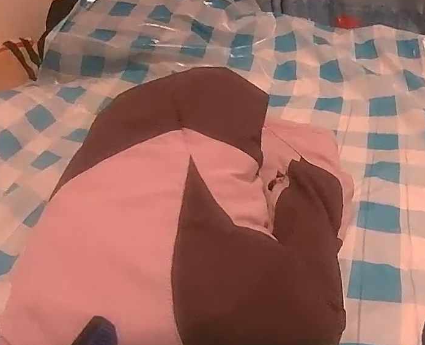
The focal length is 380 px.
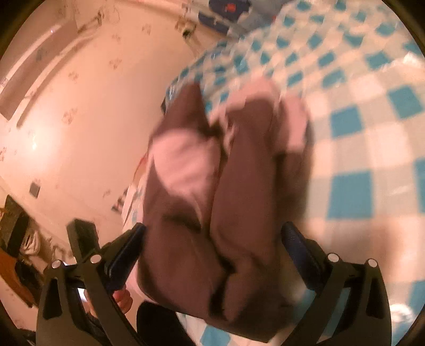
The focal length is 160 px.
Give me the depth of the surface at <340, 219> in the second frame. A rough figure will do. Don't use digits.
twelve centimetres
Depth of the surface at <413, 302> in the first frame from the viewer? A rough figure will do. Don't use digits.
thirty-one centimetres
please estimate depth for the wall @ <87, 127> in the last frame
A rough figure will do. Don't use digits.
seventy-seven centimetres
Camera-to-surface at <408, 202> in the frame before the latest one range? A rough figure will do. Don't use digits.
forty-five centimetres
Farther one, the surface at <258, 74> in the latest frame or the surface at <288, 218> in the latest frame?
the surface at <258, 74> in the latest frame
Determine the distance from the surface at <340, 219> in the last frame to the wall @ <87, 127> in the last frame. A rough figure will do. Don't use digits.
one hundred eighteen centimetres
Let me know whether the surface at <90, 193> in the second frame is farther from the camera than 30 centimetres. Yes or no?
yes
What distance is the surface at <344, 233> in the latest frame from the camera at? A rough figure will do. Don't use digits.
eleven centimetres
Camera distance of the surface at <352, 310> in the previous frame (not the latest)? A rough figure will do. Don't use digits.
thirty-two centimetres
